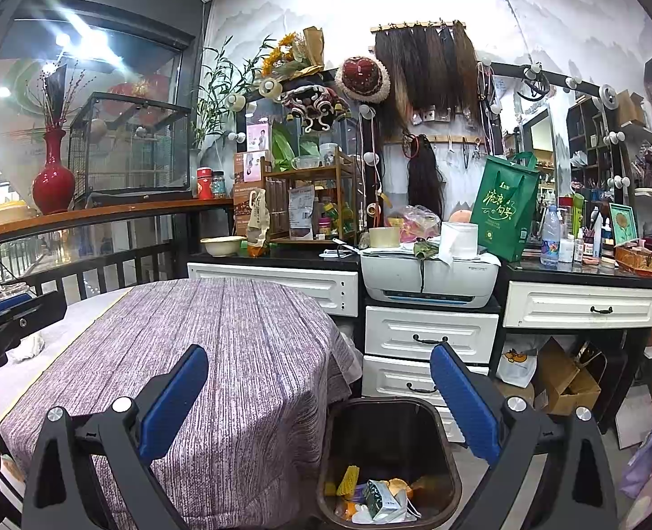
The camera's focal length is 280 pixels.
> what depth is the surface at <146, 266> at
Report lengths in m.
1.507
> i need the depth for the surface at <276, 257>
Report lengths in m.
1.000
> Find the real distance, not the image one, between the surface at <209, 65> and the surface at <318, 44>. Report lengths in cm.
77.4
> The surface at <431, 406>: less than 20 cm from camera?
no
